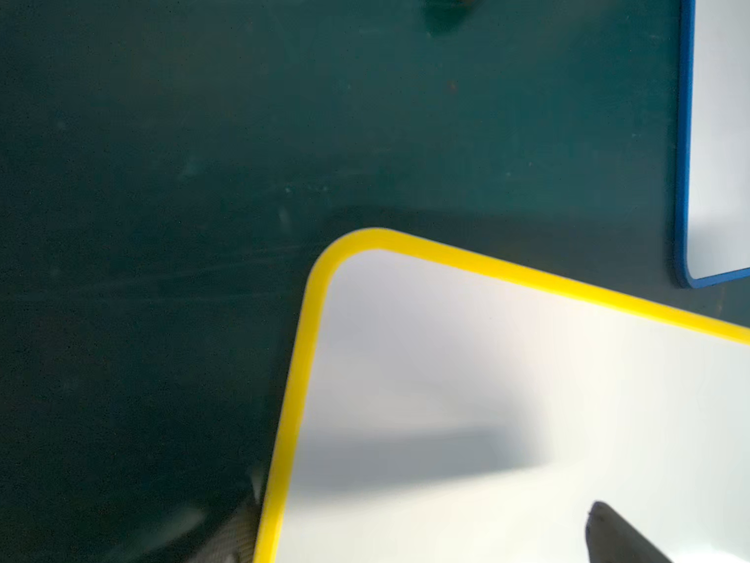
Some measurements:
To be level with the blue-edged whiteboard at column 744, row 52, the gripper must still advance 0.198m.
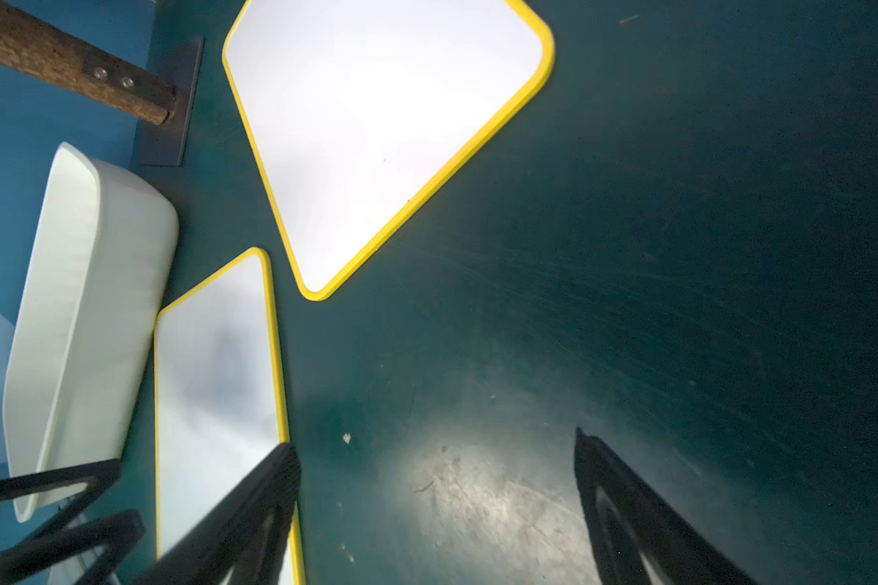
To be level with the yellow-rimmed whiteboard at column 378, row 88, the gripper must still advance 0.188m.
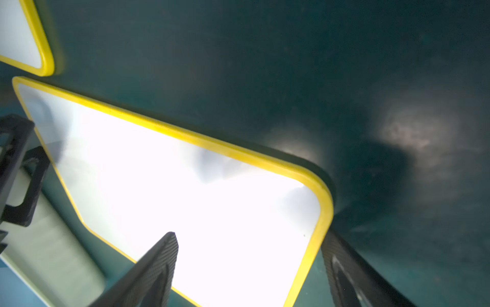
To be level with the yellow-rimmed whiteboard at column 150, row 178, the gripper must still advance 0.048m.
